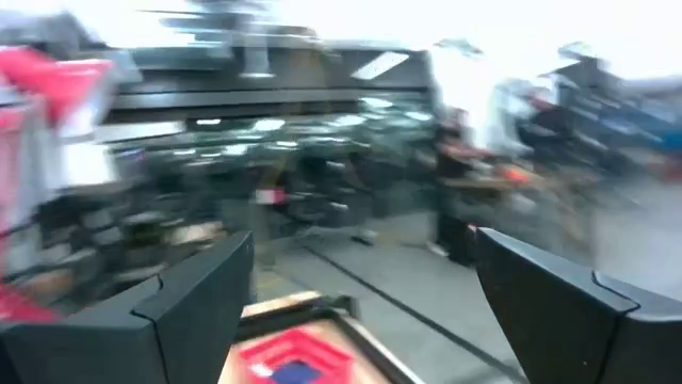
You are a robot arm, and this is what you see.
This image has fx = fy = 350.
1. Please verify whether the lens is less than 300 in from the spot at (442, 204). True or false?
true
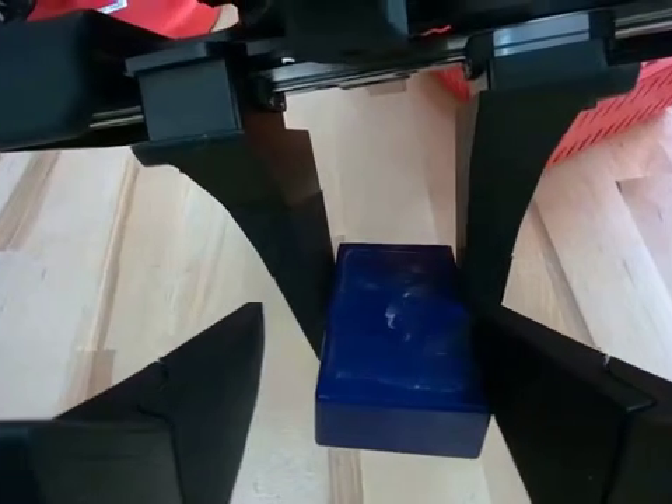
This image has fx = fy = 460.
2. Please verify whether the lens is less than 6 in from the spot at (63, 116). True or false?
true
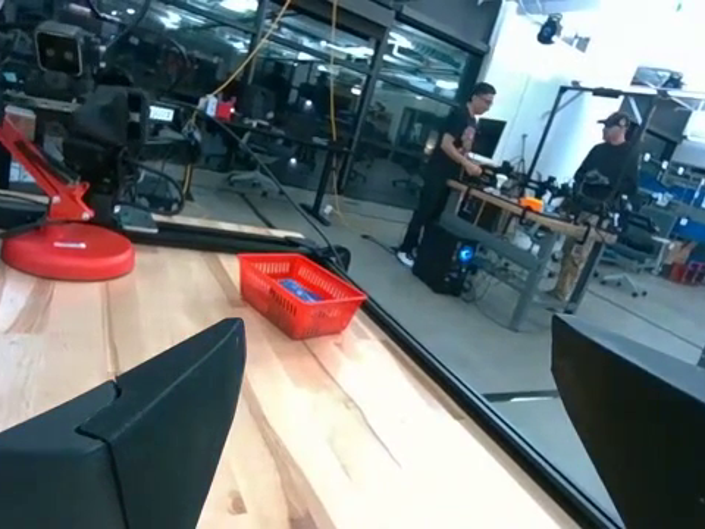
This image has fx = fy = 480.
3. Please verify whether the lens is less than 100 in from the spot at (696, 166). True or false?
false
